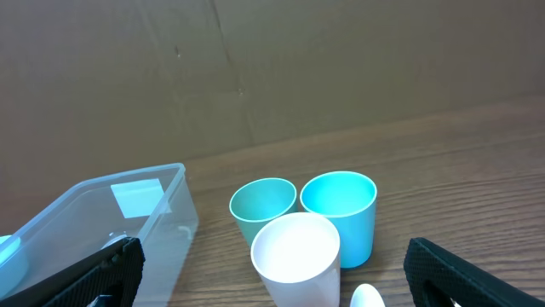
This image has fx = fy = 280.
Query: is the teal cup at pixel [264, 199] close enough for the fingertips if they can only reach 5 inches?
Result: No
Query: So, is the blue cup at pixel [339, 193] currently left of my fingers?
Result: No
